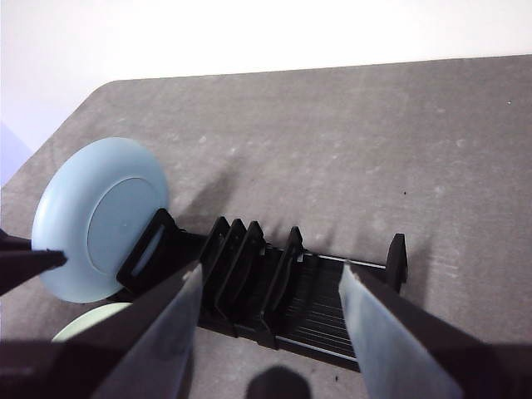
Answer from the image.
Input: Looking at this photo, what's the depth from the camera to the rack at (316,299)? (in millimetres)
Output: 416
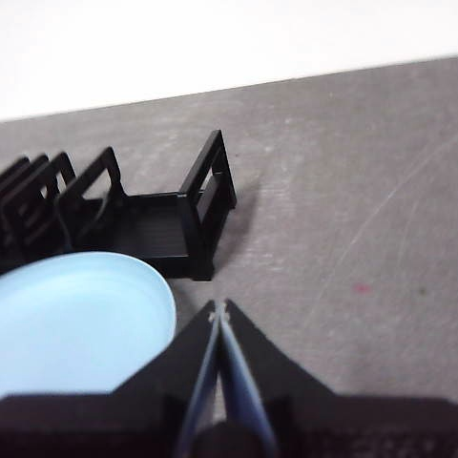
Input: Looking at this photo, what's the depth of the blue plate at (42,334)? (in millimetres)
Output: 329
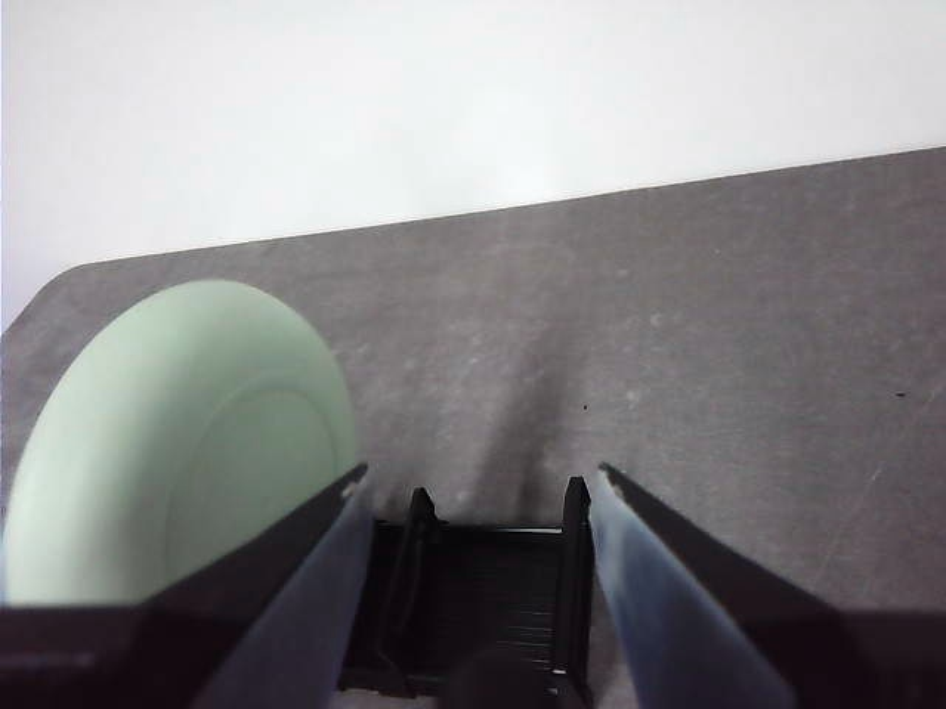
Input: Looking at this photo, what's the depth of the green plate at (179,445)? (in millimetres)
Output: 271
